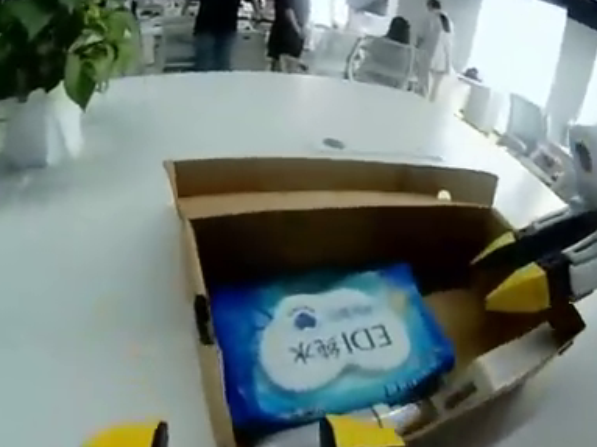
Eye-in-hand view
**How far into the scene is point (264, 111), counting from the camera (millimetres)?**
652

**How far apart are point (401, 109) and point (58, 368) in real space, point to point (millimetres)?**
979

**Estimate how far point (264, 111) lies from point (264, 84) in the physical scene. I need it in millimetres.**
257

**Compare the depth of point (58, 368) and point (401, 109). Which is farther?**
point (401, 109)

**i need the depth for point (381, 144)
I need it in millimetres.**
614

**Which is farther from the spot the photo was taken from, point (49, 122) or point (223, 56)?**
point (223, 56)

